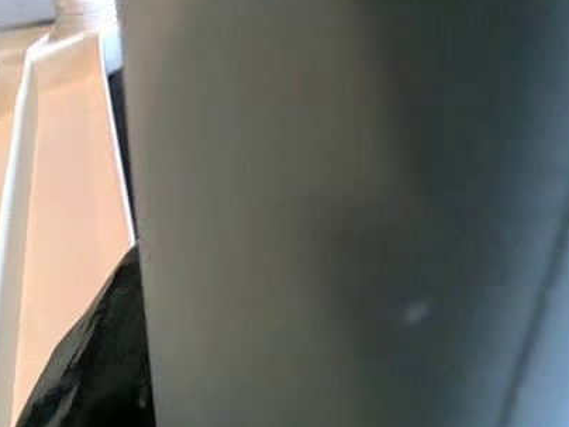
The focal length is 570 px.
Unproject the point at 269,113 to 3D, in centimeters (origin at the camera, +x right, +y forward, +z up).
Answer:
(-0.1, 4.5, 0.8)

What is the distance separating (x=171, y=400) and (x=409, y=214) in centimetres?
3.2

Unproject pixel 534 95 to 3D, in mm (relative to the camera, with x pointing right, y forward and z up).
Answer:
(19, 43, 9)

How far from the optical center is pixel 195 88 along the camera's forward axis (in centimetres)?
4.7

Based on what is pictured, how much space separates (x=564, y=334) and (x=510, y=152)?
2.1cm

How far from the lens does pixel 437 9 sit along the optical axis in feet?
0.131

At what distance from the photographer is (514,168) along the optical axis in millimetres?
46

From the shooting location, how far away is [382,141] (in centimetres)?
4.5

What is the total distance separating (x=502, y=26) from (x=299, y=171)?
1.9 cm

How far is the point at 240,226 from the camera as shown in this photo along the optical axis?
0.166ft

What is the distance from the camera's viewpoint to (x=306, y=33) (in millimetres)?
42

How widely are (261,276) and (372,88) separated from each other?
0.065 feet

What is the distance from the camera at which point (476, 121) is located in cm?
4.4

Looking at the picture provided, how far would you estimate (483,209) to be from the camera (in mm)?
47

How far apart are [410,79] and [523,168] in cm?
1.2

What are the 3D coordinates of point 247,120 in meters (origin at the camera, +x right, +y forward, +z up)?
(-0.003, 0.046, 0.008)

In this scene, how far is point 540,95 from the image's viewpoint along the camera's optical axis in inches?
1.70
